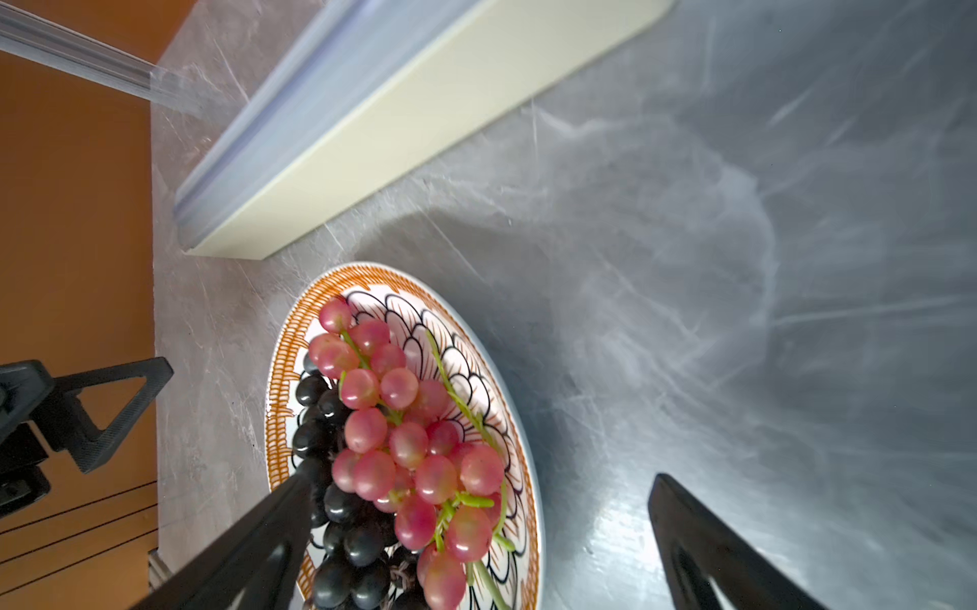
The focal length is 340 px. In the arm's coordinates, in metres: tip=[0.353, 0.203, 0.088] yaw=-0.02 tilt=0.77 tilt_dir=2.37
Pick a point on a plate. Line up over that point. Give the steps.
Plate: at (388, 295)
Spot straight below the gripper: (533, 453)
Error right in the picture: about -0.094 m
Error up in the picture: about 0.054 m
Picture right, in the arm's axes = (cos(yaw), sin(yaw)) = (cos(-0.02), sin(-0.02)) = (1.000, -0.020)
Picture up, in the arm's axes = (-sin(yaw), cos(yaw)) = (0.020, 1.000)
Move = error right * picture right + error up * picture up = -0.094 * (1.000, -0.020) + 0.054 * (0.020, 1.000) = (-0.093, 0.056) m
New position = tip + move = (0.353, 0.203) + (-0.093, 0.056) = (0.260, 0.259) m
Distance to move = sqrt((-0.093)^2 + 0.056^2) = 0.109 m
Lined up already (within 0.02 m)? 0.109 >= 0.02, so no
